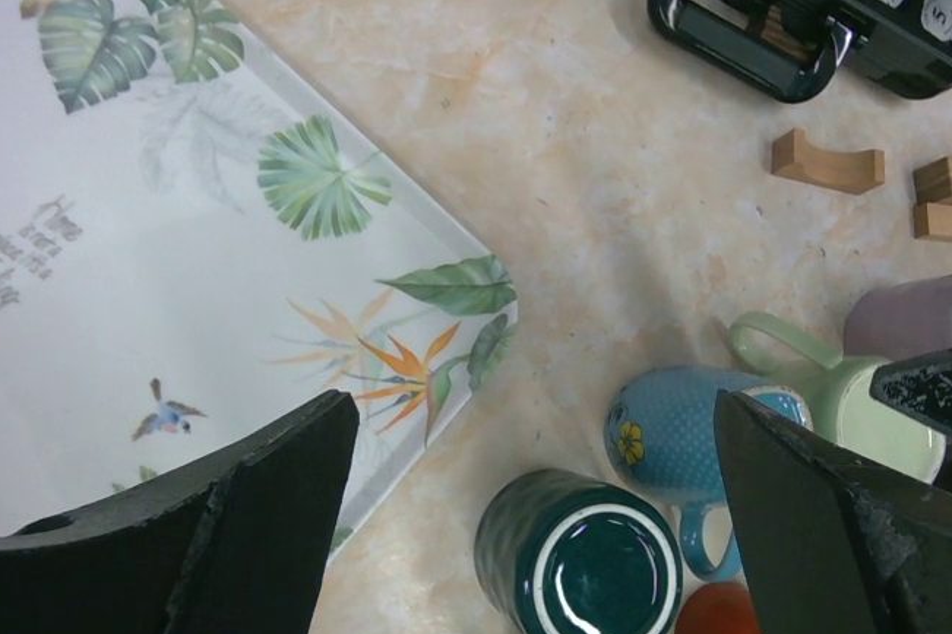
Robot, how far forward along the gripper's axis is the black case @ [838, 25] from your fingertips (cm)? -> Roughly 34.0 centimetres
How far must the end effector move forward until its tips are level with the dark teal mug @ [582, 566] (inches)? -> Roughly 0.8 inches
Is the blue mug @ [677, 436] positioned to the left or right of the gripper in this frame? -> Right
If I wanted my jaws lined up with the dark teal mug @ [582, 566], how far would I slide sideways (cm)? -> 2.3 centimetres right
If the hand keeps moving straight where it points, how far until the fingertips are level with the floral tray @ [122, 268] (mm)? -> Roughly 146 millimetres
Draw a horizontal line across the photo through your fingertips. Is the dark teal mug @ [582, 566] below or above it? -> Below
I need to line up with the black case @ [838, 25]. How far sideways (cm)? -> 20.3 centimetres right
